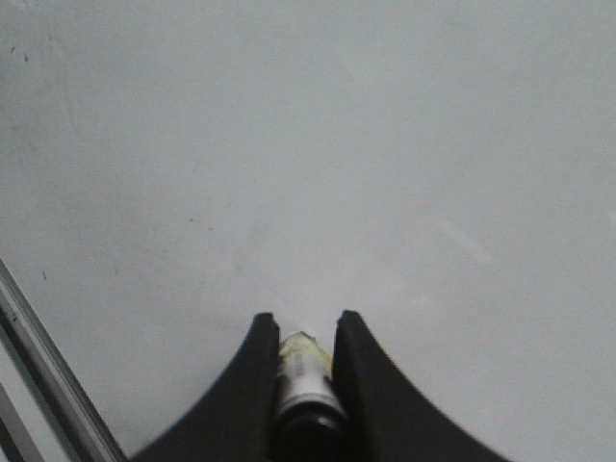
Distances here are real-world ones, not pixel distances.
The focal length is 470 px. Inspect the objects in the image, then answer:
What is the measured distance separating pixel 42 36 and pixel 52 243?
12.3cm

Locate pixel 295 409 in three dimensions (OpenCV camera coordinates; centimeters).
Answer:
(-0.3, 3.3, 8.2)

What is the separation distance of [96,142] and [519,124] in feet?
0.692

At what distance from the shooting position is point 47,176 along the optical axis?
0.277m

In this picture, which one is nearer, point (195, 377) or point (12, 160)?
point (195, 377)

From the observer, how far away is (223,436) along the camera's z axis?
0.066m

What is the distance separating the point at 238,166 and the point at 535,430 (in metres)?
0.159

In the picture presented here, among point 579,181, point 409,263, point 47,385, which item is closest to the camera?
point 579,181

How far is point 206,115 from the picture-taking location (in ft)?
0.734

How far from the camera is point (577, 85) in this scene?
17.4 cm

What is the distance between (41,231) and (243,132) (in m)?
0.149

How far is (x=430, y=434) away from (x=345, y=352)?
0.094 ft

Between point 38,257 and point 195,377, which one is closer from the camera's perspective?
point 195,377

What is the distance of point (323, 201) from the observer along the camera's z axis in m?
0.202

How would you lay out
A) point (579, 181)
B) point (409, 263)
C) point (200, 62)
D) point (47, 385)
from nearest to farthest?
point (579, 181) < point (409, 263) < point (200, 62) < point (47, 385)

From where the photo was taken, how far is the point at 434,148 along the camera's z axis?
0.186m

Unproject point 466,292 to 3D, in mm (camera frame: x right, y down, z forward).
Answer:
(61, 28, 186)

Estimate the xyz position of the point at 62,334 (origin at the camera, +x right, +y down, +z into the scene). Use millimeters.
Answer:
(-142, 65, 271)

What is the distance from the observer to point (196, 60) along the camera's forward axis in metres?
0.227

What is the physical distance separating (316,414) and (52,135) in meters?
0.260

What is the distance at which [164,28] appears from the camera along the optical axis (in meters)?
0.237

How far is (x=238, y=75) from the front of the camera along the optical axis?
0.714 feet

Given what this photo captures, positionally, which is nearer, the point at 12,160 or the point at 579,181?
the point at 579,181
